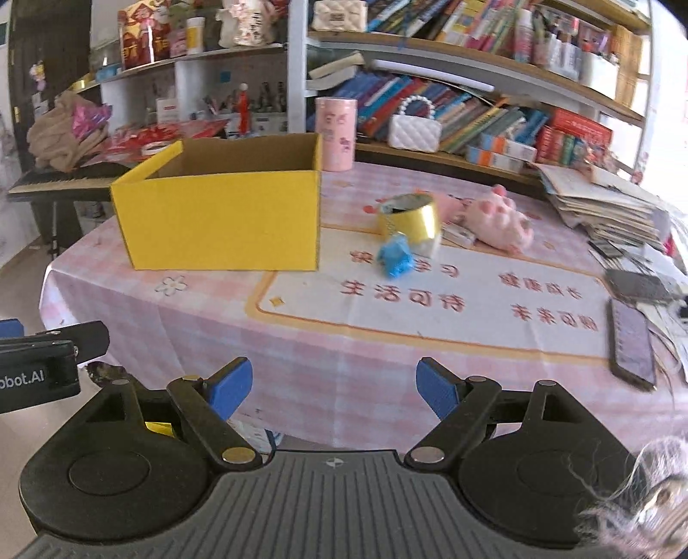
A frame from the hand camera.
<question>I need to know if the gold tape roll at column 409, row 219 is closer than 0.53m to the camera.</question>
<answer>yep</answer>
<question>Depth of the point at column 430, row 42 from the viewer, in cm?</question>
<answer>Its depth is about 55.9cm.</answer>
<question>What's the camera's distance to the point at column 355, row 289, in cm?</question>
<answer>Somewhere near 35.0cm.</answer>
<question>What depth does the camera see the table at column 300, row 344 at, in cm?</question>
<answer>It's 28.6cm away.</answer>
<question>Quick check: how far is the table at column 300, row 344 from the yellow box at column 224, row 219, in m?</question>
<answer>The distance is about 0.155m.</answer>
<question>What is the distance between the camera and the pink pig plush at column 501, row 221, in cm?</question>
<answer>Maybe 40.4cm.</answer>
